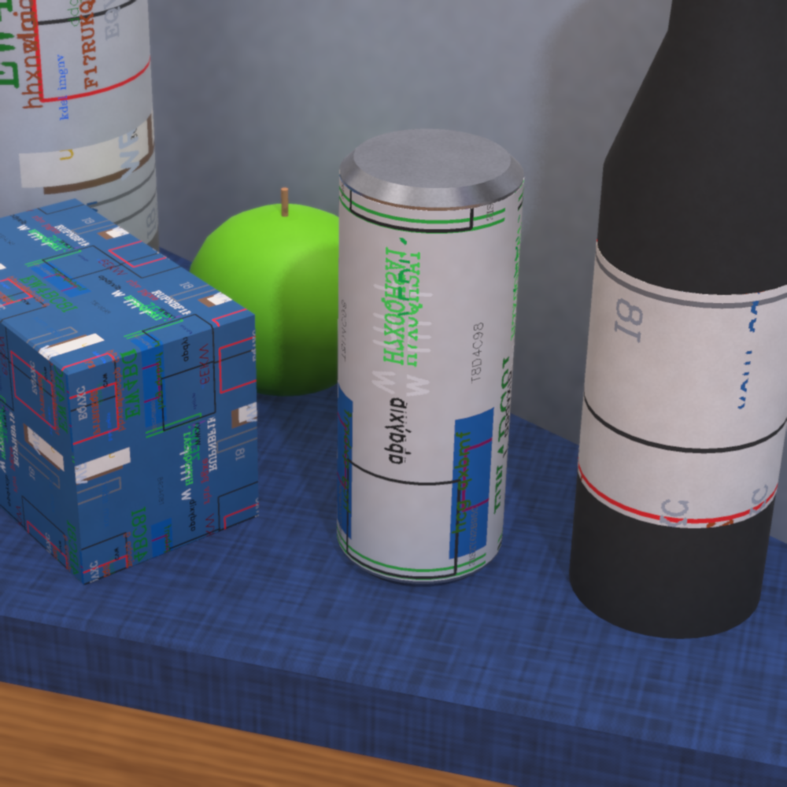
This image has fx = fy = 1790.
How much more distant from the viewpoint is the point at <525, 209> than the box at <119, 394>? I need it in cm. Just the number. -> 8.1
How far back from the lens is the point at <375, 461>? I need it in cm. Just the number. -> 53.5
distance from camera to the can at <425, 352>? I need it in cm. Just the number. -> 51.2
